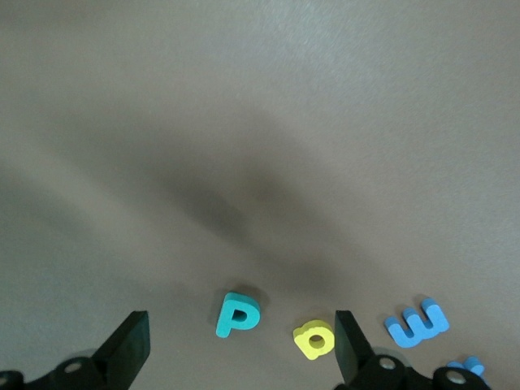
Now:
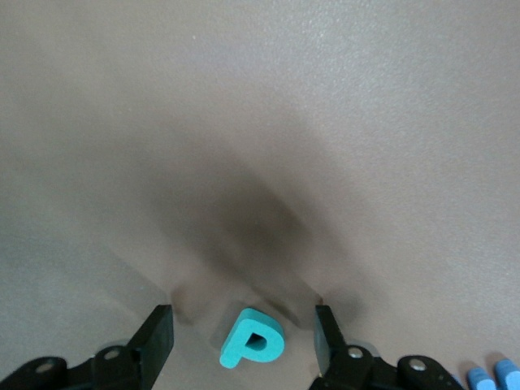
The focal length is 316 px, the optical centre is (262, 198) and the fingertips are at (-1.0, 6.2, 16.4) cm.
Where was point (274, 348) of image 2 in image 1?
[253, 318]
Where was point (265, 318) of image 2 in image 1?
[243, 298]
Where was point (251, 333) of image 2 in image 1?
[234, 310]
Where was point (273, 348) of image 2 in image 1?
[252, 319]
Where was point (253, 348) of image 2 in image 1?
[237, 321]
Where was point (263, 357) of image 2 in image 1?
[246, 326]
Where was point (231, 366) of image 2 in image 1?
[225, 336]
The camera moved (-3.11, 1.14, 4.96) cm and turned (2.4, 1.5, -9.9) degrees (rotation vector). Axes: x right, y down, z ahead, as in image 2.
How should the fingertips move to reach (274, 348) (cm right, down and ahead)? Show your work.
Match in image 1: (253, 318)
Lens distortion: small
Without the rotation = (253, 318) rotated by (-2.4, -1.5, 9.9) degrees = (222, 329)
Parallax in x = 222 - 274 = -52 px
Pixels from centre = 222 - 262 = -40 px
Depth = (focal length * move right - pixels from centre * move ahead) / parallax = (316 * (-3.11) - (-40) * 4.96) / (-52) = (-982.76 - (-198.4)) / (-52) = -784.36 / (-52) = 15.1 cm
Right of the camera = (x - centre x) * depth / focal length = (274 - 262) * 15.1 / 316 = 0.6 cm
Down from the camera = (y - centre y) * depth / focal length = (348 - 198) * 15.1 / 316 = 7.2 cm
Offset = (right, down, depth) - fingertips = (0.6, 7.2, 15.1) - (-1.0, 6.2, 16.4) = (1.6, 1.0, -1.3) cm
Would closing now pinch that exact spot? yes
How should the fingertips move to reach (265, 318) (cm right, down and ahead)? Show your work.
Match in image 1: (243, 298)
Lens distortion: small
Without the rotation = (243, 298) rotated by (-2.4, -1.5, 9.9) degrees = (216, 307)
Parallax in x = 216 - 265 = -49 px
Pixels from centre = 216 - 262 = -46 px
Depth = (focal length * move right - pixels from centre * move ahead) / parallax = (316 * (-3.11) - (-46) * 4.96) / (-49) = (-982.76 - (-228.16)) / (-49) = -754.6 / (-49) = 15.4 cm
Right of the camera = (x - centre x) * depth / focal length = (265 - 262) * 15.4 / 316 = 0.1 cm
Down from the camera = (y - centre y) * depth / focal length = (318 - 198) * 15.4 / 316 = 5.8 cm
Offset = (right, down, depth) - fingertips = (0.1, 5.8, 15.4) - (-1.0, 6.2, 16.4) = (1.1, -0.4, -1.0) cm
Would closing now pinch that exact spot? yes
